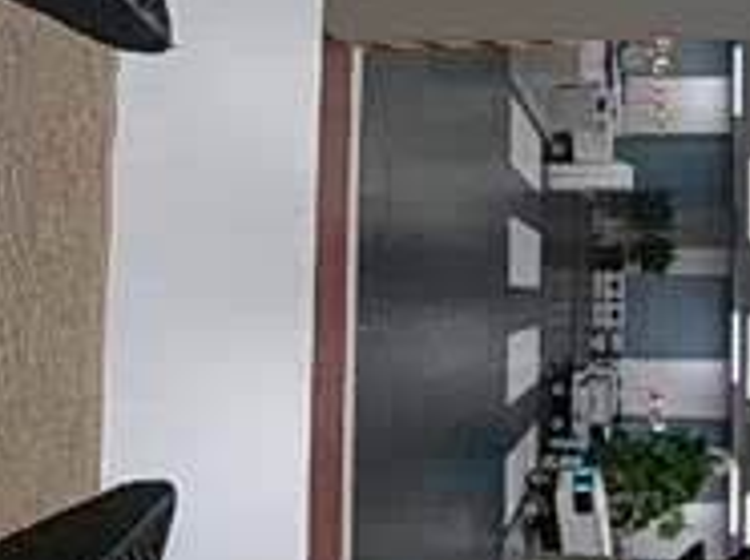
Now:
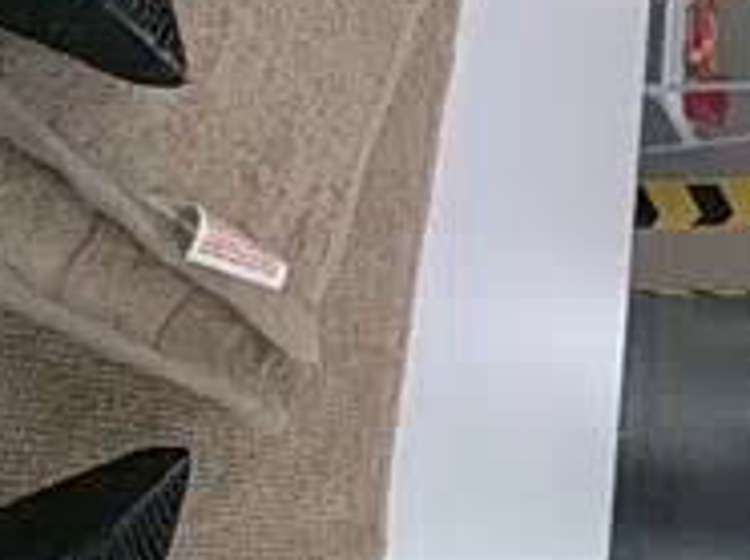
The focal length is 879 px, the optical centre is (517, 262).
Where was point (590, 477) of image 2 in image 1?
[295, 99]
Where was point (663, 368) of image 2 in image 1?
[400, 128]
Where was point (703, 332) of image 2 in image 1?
[439, 94]
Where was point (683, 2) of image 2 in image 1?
out of view
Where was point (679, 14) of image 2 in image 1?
out of view
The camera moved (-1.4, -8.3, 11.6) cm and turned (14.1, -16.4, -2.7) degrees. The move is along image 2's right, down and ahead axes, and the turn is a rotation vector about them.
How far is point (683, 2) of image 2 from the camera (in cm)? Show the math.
Same point in image 1: out of view, so can't triangulate
Depth by eye: about 206.1 cm
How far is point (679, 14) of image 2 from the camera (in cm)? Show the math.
Same point in image 1: out of view, so can't triangulate
Depth by eye: about 203.2 cm
